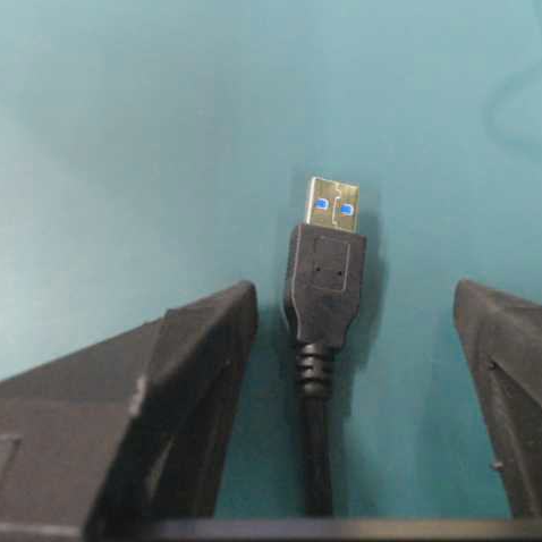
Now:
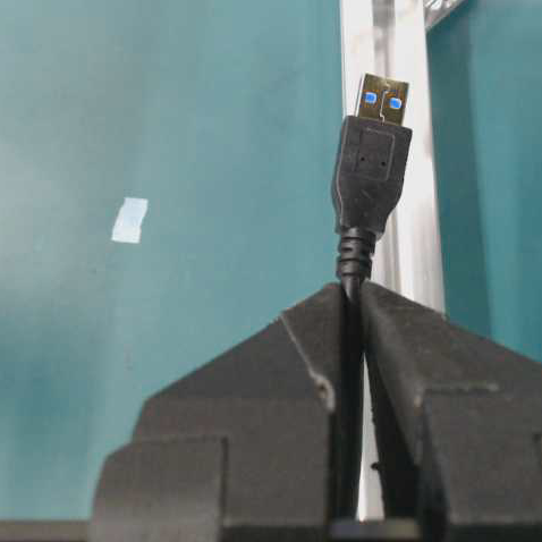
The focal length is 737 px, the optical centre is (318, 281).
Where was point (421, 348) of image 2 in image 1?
on the gripper
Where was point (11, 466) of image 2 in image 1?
out of view
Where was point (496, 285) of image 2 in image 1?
out of view
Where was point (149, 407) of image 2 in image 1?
on the gripper
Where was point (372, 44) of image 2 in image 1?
out of view
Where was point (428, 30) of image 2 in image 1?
out of view
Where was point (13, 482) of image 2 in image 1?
out of view
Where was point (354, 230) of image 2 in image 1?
moved
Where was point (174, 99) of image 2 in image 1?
out of view
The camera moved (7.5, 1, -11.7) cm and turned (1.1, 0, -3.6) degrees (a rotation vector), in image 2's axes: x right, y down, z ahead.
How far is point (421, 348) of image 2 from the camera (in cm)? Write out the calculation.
In image 1: it moves with the camera, so can't triangulate
Depth by eye ≈ 10.0 cm
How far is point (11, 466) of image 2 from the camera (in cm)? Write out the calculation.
In image 1: out of view, so can't triangulate
Depth by eye ≈ 24.4 cm
